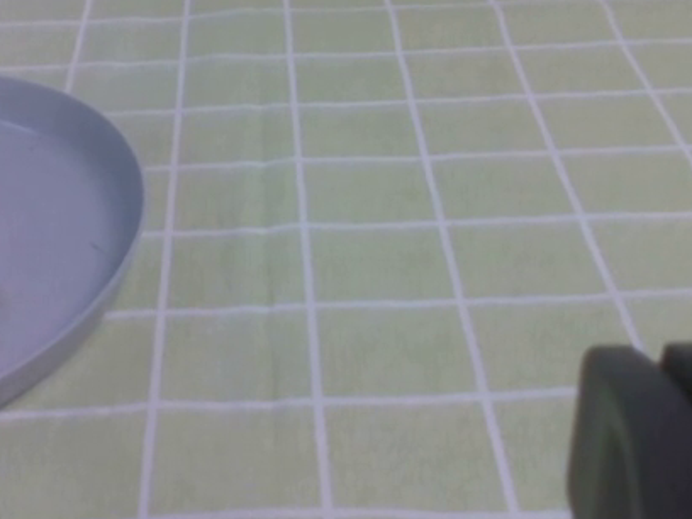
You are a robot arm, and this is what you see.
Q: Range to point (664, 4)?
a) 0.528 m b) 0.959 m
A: a)
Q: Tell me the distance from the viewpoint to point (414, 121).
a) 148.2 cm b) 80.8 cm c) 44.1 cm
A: c)
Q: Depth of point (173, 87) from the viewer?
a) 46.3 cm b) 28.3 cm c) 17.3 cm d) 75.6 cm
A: a)
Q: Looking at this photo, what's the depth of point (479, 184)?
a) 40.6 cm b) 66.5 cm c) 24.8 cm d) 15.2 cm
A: a)
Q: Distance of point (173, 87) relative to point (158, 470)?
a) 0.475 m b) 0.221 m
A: b)
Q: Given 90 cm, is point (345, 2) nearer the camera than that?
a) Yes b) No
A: a)
